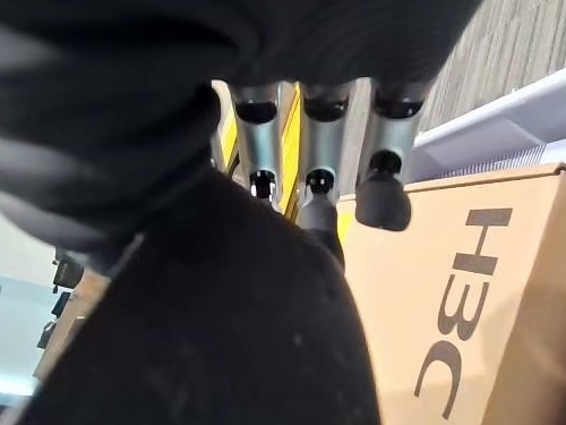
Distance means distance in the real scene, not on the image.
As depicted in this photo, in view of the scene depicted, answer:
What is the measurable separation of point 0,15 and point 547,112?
18.12 inches

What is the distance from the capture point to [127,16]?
0.05m

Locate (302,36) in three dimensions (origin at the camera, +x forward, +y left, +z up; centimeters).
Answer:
(7.3, -0.4, 3.4)

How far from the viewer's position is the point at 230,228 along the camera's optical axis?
67 mm

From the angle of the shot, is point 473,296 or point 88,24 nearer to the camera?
point 88,24

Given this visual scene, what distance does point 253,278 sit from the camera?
63 millimetres

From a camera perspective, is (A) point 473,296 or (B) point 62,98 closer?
(B) point 62,98

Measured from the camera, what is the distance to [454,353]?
308 mm

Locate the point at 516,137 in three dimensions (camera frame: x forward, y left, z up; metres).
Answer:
(0.427, -0.264, 0.083)

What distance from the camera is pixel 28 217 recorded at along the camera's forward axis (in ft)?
0.20

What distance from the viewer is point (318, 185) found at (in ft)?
0.42

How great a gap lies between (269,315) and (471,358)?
0.972 feet

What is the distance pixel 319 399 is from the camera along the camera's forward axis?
0.06 meters

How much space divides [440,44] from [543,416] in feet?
0.98

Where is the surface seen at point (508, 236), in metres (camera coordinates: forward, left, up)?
(0.287, -0.176, -0.019)

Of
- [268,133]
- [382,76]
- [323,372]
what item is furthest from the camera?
[268,133]

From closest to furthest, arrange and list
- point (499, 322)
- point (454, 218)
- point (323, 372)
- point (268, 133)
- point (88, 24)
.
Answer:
1. point (88, 24)
2. point (323, 372)
3. point (268, 133)
4. point (499, 322)
5. point (454, 218)

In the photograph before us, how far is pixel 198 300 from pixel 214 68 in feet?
0.13

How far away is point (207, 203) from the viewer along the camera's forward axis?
6.8 centimetres

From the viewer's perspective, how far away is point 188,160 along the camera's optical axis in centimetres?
6.5

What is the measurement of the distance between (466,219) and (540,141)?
16.2cm

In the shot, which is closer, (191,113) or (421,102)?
(191,113)
